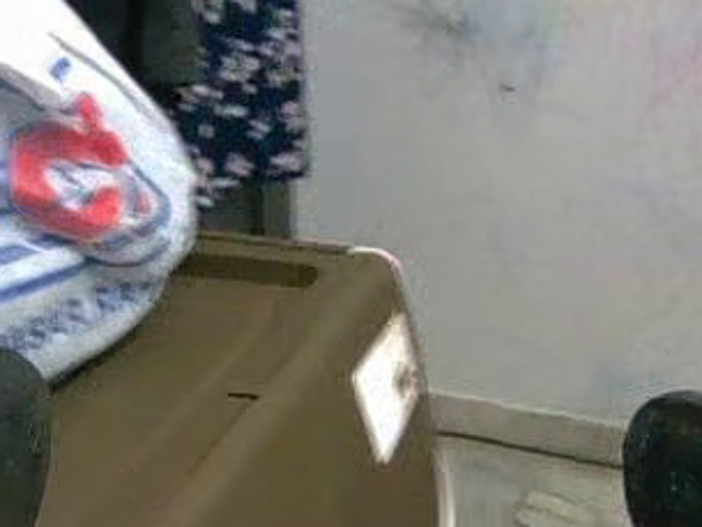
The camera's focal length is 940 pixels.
Q: Which one is more in the foreground, the brown case at column 215, row 498 or point column 1, row 426? Reply in plain English.
A: Point column 1, row 426, I think.
Q: How far away does point column 185, row 482 sit from the point where this was shot? (in cm) Reply in plain English.
A: 33.4 centimeters, roughly.
Q: Guess how far point column 102, row 63 is from the lens. (in cm) Reply in plain English.
A: I'd say 49.3 centimeters.
Q: Which of point column 654, row 475 and point column 378, row 383 is at the greater distance from the camera? Reply in plain English.
A: I think point column 378, row 383.
Q: I'd like the distance from the camera to point column 279, row 419. (in cm) Reply in plain English.
A: Looks like 37.7 centimeters.
Q: What distance is point column 58, row 304 from the camera at? (in cm) Reply in plain English.
A: Depth: 39.5 centimeters.
Q: Please compute the straight-line distance between the brown case at column 215, row 498 and point column 102, row 63. (in cm) Reply in plain English.
A: Somewhere around 26.5 centimeters.
